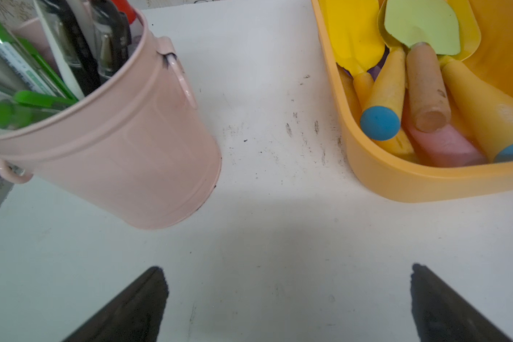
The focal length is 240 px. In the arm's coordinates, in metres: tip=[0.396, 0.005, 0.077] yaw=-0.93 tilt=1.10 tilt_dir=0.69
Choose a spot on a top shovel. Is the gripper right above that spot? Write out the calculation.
Top shovel: at (422, 21)
Where the gripper would land: (303, 298)
Gap right in the image ≈ 0.123 m
Gap up in the image ≈ 0.209 m
Image right, in the arm's axes = (cos(yaw), sin(yaw)) = (cos(-0.93), sin(-0.93)) = (0.598, -0.802)
Image up, in the arm's axes = (-sin(yaw), cos(yaw)) = (0.802, 0.598)
Move = gap right × image right + gap up × image up = 0.123 × (0.598, -0.802) + 0.209 × (0.802, 0.598) = (0.241, 0.026) m
Goal = tip + move = (0.396, 0.005) + (0.241, 0.026) = (0.637, 0.031) m
Length of the move = √(0.241² + 0.026²) = 0.242 m
Lined up (within 0.02 m)? 0.242 ≥ 0.02, so no
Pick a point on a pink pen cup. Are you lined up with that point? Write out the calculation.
Pink pen cup: at (118, 152)
Where the gripper would land: (303, 298)
Gap right in the image ≈ -0.087 m
Gap up in the image ≈ 0.054 m
Image right, in the arm's axes = (cos(yaw), sin(yaw)) = (cos(-0.93), sin(-0.93)) = (0.598, -0.802)
Image up, in the arm's axes = (-sin(yaw), cos(yaw)) = (0.802, 0.598)
Move = gap right × image right + gap up × image up = -0.087 × (0.598, -0.802) + 0.054 × (0.802, 0.598) = (-0.009, 0.102) m
Goal = tip + move = (0.396, 0.005) + (-0.009, 0.102) = (0.387, 0.107) m
Length of the move = √((-0.009)² + 0.102²) = 0.102 m
Lined up (within 0.02 m)? 0.102 ≥ 0.02, so no
